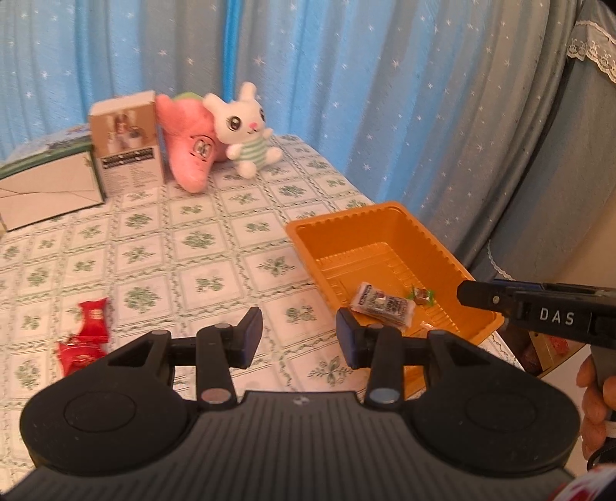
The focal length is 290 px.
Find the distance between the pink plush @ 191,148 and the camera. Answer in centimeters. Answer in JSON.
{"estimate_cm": 52.3}
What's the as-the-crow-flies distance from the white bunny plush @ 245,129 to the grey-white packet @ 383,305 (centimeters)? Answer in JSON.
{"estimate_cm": 40.9}
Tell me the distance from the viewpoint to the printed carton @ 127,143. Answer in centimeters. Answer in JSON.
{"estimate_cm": 45.2}
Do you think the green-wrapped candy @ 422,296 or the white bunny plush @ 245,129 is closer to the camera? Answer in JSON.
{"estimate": "green-wrapped candy"}
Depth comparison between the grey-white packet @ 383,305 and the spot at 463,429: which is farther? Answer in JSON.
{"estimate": "grey-white packet @ 383,305"}
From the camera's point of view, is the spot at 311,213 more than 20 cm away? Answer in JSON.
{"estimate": true}
